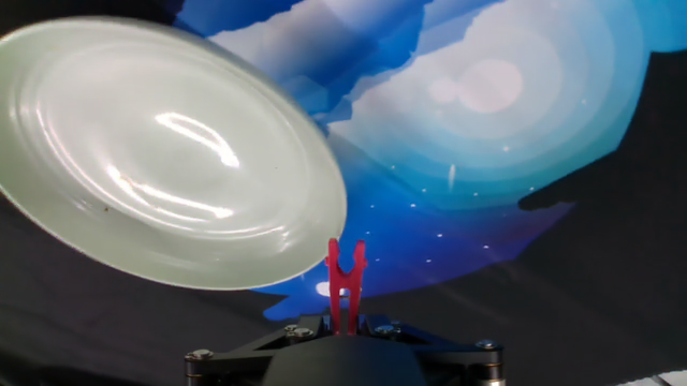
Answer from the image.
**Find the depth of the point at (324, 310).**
That's 40.6 cm.

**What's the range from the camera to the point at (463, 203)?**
It's roughly 29.2 cm from the lens.

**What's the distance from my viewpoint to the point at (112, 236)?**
Close to 32.8 cm.

